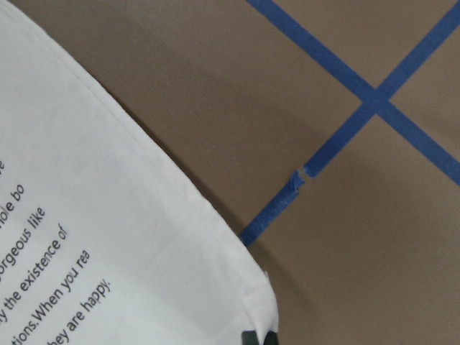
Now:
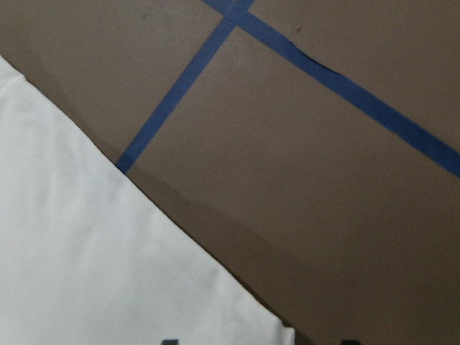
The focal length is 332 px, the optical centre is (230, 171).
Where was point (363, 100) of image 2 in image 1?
out of view
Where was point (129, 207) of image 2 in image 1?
out of view
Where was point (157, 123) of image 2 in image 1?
out of view
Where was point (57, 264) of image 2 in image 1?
out of view
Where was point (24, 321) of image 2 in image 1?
out of view
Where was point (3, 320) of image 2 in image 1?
out of view
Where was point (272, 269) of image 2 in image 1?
out of view
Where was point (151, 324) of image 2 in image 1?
out of view
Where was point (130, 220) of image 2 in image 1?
out of view
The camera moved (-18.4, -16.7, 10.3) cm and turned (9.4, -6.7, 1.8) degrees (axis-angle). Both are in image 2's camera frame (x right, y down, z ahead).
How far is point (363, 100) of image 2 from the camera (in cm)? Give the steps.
Match in image 1: out of view, so can't triangulate
Depth ~ 17.3 cm
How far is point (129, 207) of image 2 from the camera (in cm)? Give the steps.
Match in image 1: out of view, so can't triangulate
Depth ~ 19.7 cm
